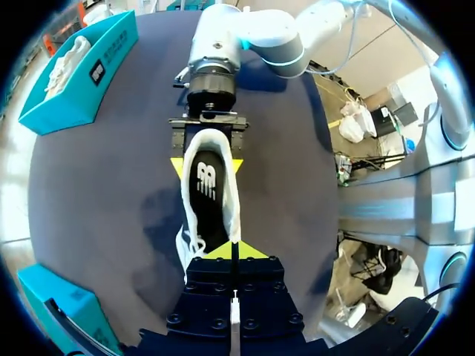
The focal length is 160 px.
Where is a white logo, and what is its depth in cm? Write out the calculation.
Pixel: (206, 173)
Edge pixels: (206, 165), (206, 195)
Apparent span = 195 − 165 = 30 px
Real span ≈ 4.8 cm
Distance = focal length × real span / apparent span = 160 × 4.8 / 30 = 25.6 cm
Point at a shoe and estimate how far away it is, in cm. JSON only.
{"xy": [210, 196], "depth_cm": 25.1}
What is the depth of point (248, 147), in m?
0.322
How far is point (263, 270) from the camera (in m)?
0.070
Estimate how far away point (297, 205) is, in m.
0.335
